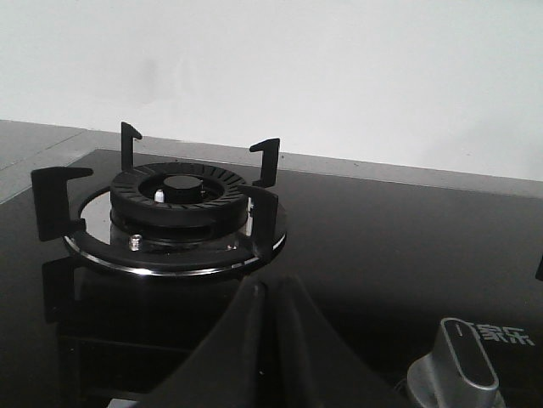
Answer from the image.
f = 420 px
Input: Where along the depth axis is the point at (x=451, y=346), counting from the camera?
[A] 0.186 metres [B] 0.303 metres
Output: A
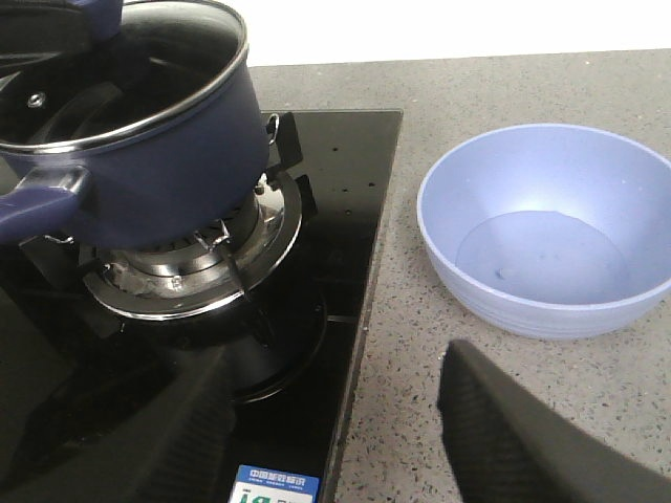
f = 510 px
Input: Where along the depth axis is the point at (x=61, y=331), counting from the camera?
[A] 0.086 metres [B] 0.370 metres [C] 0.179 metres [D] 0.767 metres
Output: B
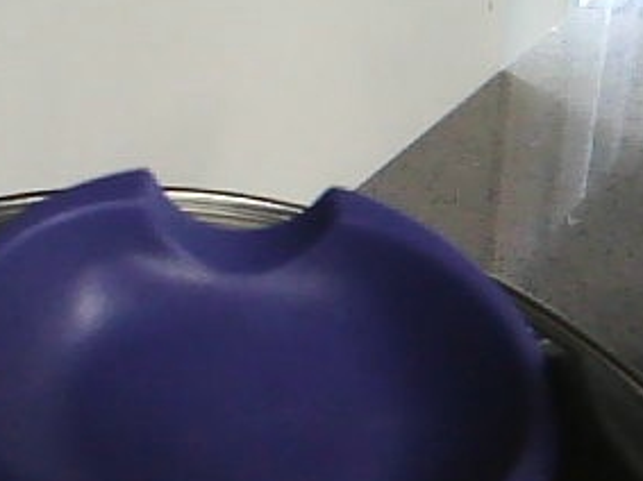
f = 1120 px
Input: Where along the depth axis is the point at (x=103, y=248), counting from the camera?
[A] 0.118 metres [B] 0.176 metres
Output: A
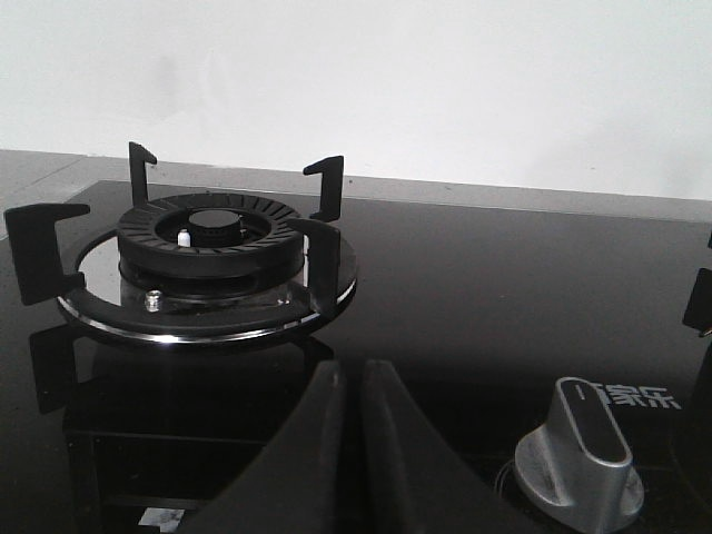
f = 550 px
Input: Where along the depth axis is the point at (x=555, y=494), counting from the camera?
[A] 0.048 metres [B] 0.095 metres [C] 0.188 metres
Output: C
